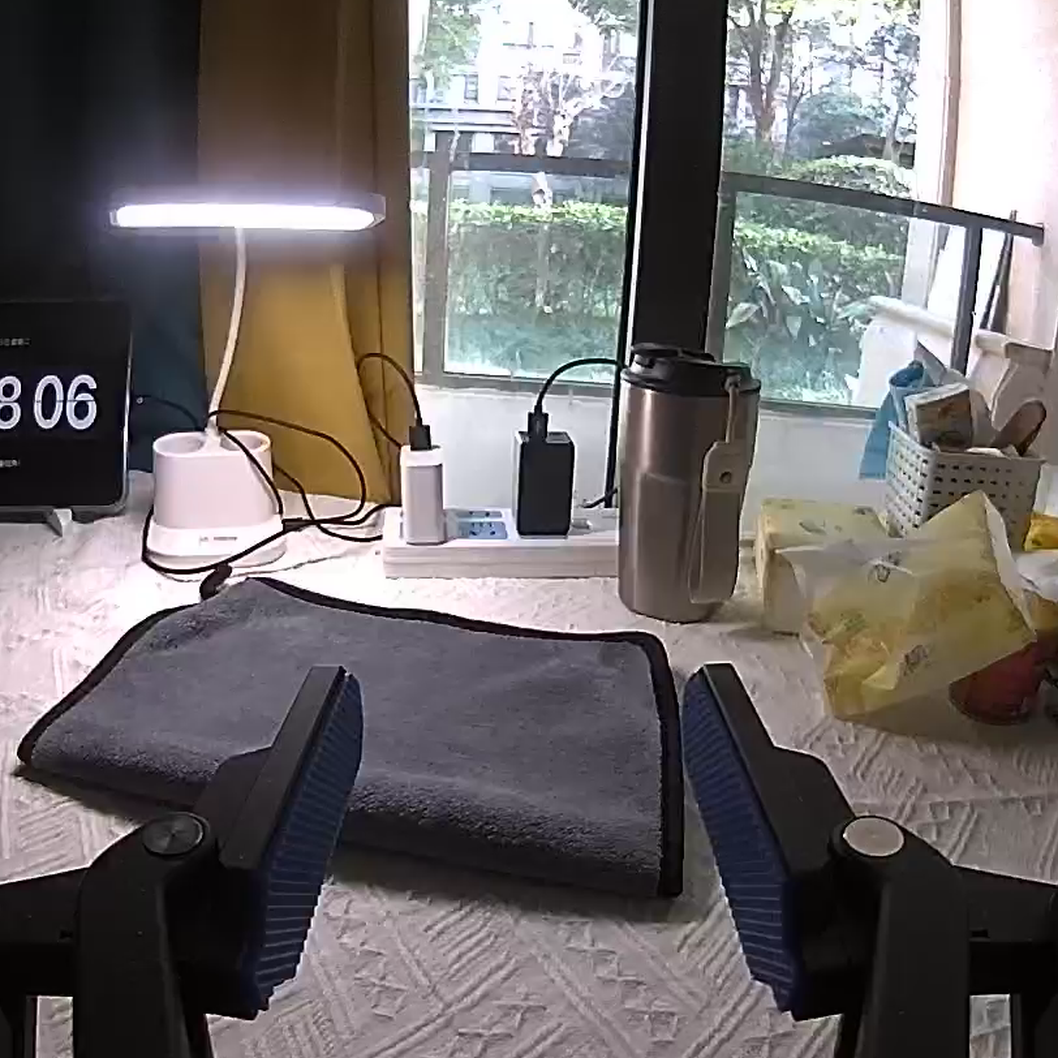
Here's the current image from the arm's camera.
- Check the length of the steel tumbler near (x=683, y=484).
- roughly 17.0 cm
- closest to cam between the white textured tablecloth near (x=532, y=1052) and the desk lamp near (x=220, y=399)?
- the white textured tablecloth
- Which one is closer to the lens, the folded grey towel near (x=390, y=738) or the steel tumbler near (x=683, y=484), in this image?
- the folded grey towel
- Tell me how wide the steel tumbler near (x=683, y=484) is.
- roughly 8.1 cm
